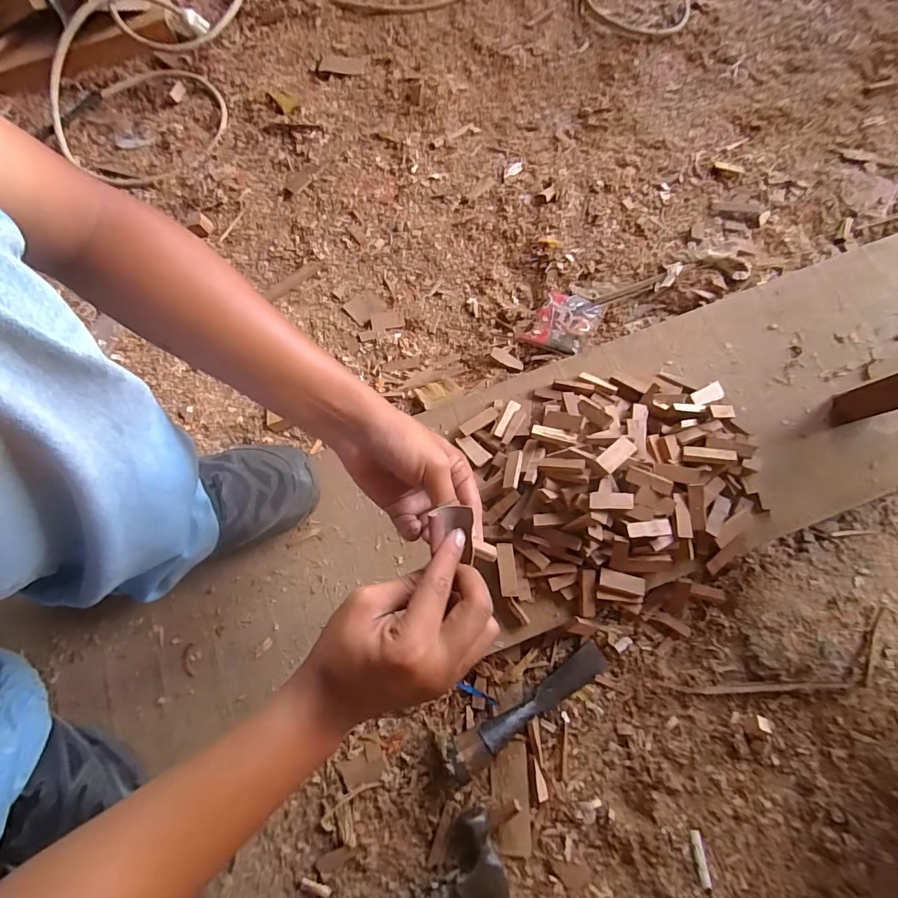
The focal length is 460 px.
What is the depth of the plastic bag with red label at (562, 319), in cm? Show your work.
Opposite edges: (581, 297), (547, 350)
Actual span ≈ 8.7 cm
Span in the image = √((581 - 547)² + (350 - 297)²) = 63 px
Distance from the camera = focal length · actual span / span in the image = 460 · 8.7 / 63 = 63.5 cm
